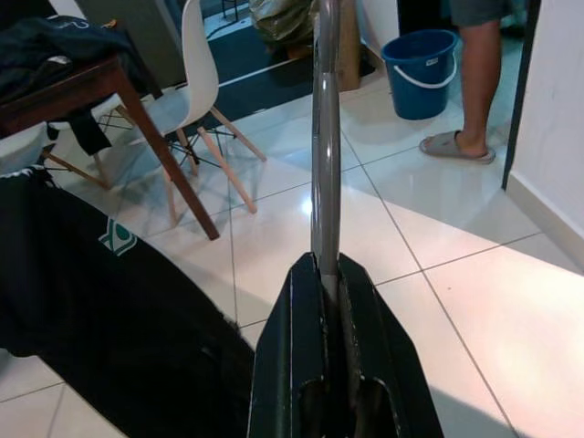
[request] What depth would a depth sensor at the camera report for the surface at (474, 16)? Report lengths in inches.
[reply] 41 inches.
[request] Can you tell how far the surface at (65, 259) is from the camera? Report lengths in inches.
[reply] 12 inches.
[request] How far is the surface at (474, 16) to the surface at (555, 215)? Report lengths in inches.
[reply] 23 inches.
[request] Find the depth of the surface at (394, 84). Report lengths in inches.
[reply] 59 inches.
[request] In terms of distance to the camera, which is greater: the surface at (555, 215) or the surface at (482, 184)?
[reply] The surface at (482, 184).
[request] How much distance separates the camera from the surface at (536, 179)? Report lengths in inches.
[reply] 40 inches.
